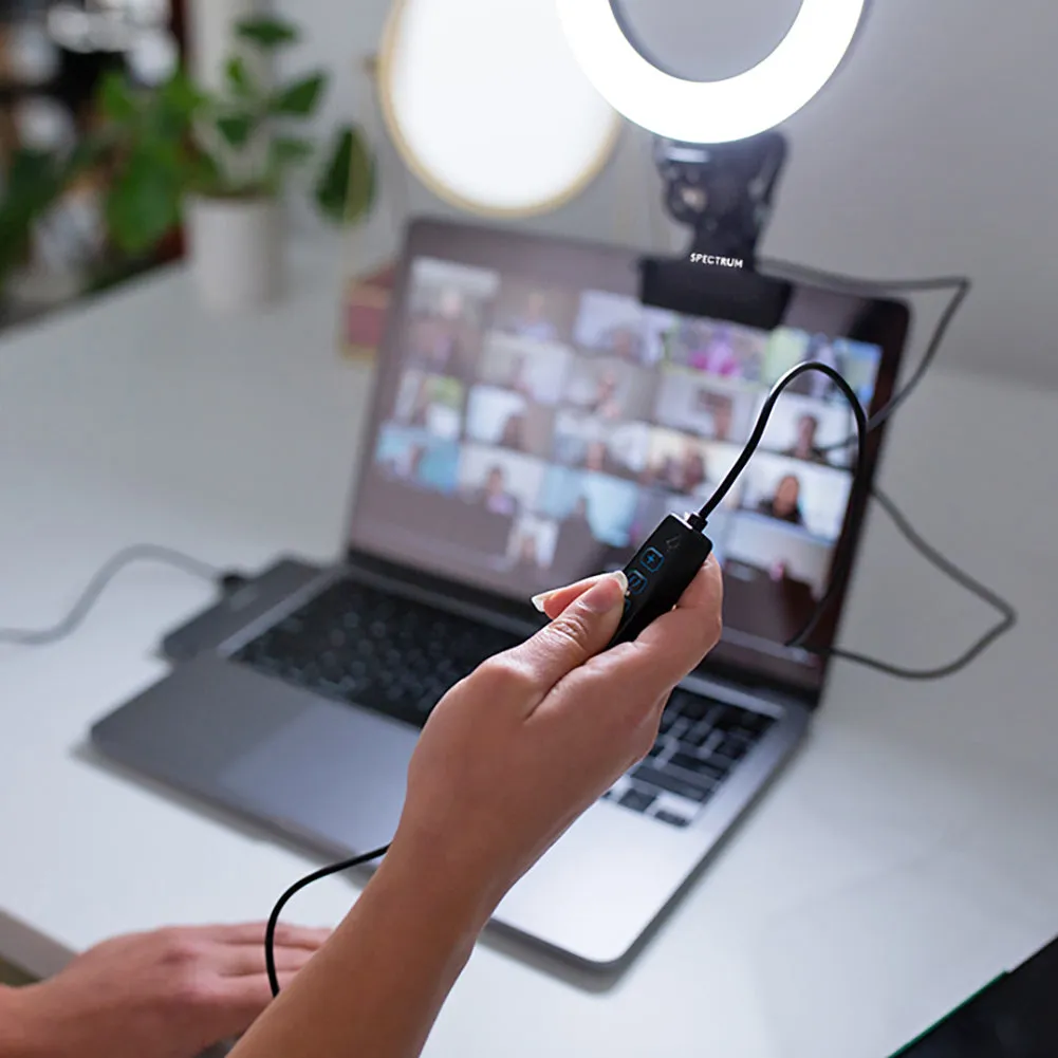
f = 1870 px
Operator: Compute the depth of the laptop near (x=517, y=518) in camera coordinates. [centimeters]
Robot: 102.0 cm
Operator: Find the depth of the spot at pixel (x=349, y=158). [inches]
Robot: 55.5 in
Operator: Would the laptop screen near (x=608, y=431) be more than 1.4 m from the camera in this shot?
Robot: no
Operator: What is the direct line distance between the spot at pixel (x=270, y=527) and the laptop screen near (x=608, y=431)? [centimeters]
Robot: 23.7 cm
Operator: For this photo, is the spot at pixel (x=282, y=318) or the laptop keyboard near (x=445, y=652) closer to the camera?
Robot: the laptop keyboard near (x=445, y=652)
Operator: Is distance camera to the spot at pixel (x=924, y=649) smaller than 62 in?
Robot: yes
